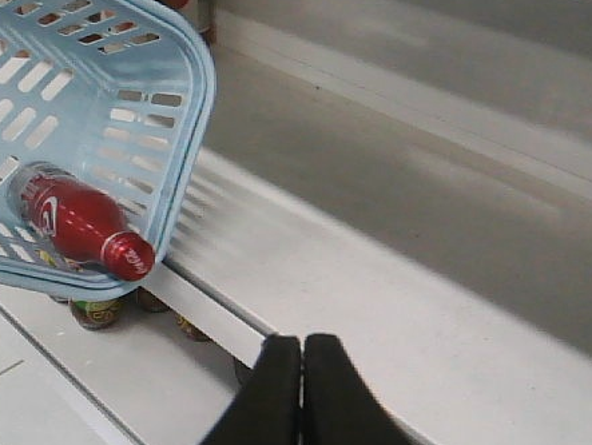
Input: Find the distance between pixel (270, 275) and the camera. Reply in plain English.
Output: In camera coordinates, pixel (270, 275) has a depth of 19.9 in.
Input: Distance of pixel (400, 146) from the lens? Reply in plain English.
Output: From the lens, pixel (400, 146) is about 27.3 in away.
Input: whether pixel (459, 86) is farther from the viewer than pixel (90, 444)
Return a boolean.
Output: False
